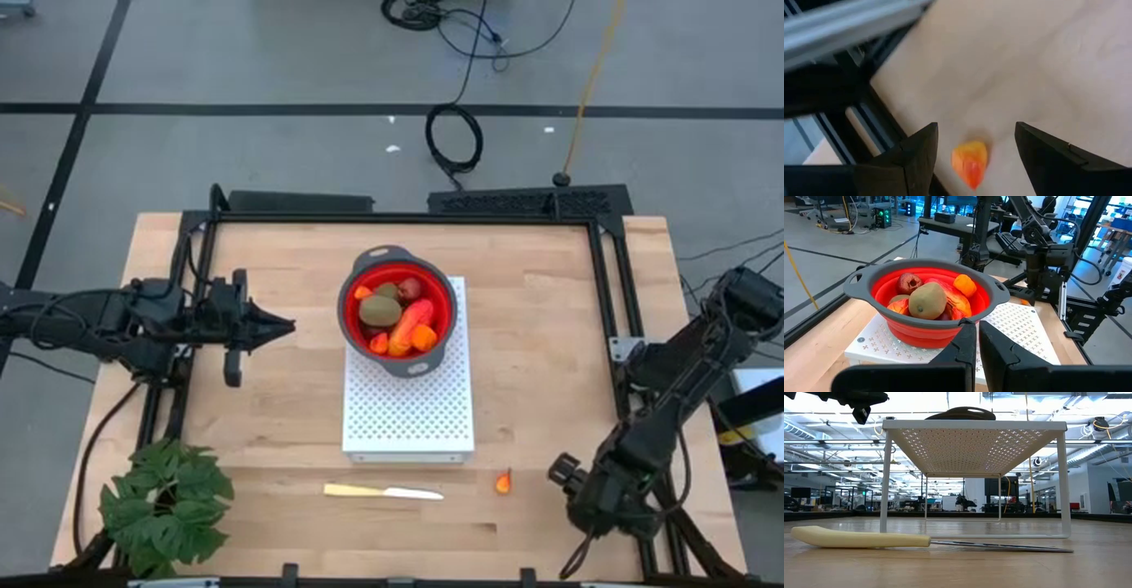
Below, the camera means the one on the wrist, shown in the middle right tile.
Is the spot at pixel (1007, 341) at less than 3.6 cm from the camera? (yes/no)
No.
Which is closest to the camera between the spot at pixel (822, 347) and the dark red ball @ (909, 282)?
The dark red ball @ (909, 282).
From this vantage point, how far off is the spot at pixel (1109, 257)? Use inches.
Roughly 154.1 in.
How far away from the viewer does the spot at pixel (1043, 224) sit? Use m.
Roughly 0.516 m.
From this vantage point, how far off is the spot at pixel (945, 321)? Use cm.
Roughly 19.5 cm.
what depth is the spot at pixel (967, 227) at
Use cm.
Roughly 112.0 cm.
